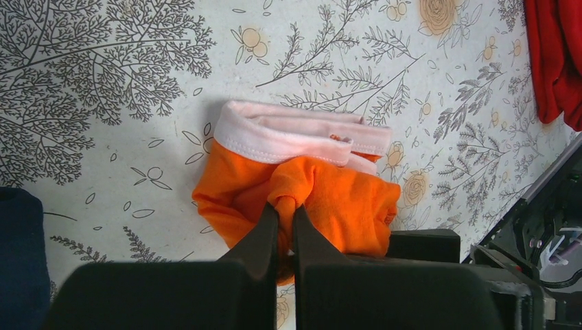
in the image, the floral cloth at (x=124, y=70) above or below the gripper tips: Above
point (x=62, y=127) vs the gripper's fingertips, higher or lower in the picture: Higher
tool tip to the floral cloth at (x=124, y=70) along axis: 0.04m
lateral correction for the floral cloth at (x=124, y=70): Left
